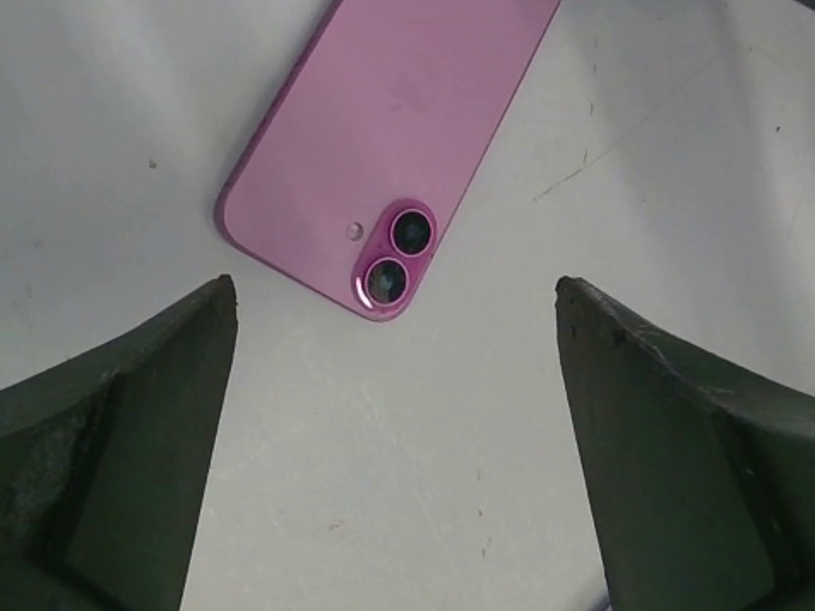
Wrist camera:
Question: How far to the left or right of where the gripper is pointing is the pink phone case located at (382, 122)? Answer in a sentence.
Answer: The sideways correction needed to align the end effector with the pink phone case located at (382, 122) is 0.004m left.

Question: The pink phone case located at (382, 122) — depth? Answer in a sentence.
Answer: The pink phone case located at (382, 122) is at a depth of 0.213m.

